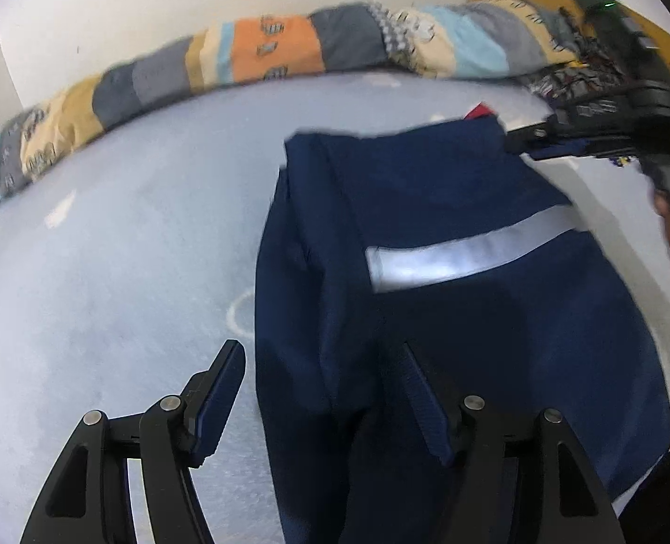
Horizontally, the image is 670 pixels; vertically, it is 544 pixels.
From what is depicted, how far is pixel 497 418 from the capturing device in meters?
0.06

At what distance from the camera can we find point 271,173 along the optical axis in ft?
0.92

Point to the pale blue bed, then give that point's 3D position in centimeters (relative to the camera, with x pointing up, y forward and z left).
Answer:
(113, 261), at (1.0, 22.1, 21.4)

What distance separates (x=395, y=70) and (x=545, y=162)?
0.39 meters

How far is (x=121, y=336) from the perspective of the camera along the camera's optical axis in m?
0.18

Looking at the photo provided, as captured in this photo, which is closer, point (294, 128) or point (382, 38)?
point (294, 128)

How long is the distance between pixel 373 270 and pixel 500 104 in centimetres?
50.8

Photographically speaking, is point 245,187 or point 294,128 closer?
point 245,187

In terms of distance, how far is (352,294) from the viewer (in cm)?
13.7

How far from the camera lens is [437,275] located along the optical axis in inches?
5.96

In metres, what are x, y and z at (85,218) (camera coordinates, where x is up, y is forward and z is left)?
(0.070, 0.268, 0.324)

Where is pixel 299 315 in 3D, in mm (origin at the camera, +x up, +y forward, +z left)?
(-21, 139, 17)

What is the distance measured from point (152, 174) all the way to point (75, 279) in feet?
0.55

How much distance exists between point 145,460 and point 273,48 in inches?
23.67

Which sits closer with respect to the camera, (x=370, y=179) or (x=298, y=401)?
(x=298, y=401)

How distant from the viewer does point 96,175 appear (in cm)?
33.6

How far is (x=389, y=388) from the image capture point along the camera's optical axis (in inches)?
4.70

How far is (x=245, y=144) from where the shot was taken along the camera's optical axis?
0.32 metres
